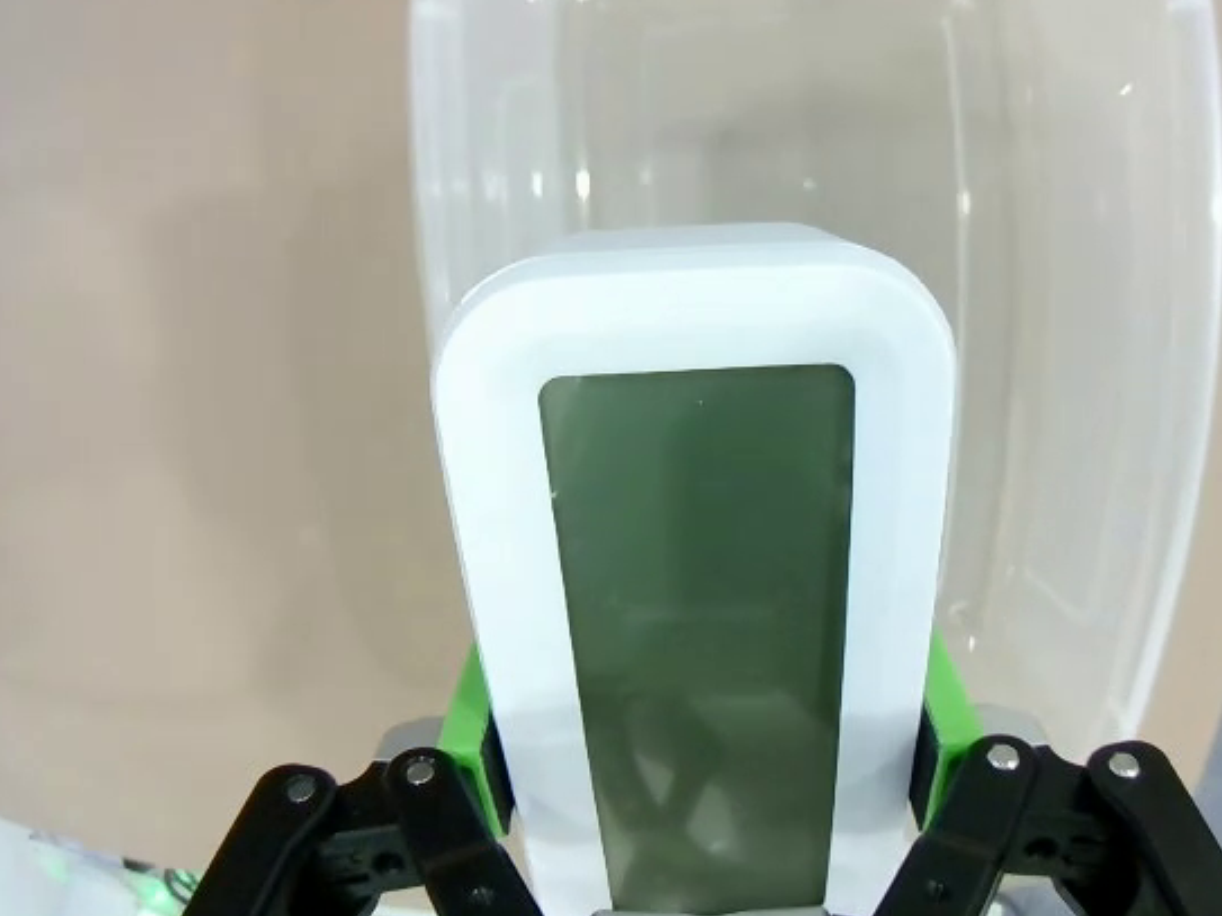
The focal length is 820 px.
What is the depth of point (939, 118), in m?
0.275
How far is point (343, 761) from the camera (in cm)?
38.3
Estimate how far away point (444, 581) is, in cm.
34.3
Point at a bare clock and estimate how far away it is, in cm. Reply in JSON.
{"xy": [701, 577], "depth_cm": 10.2}
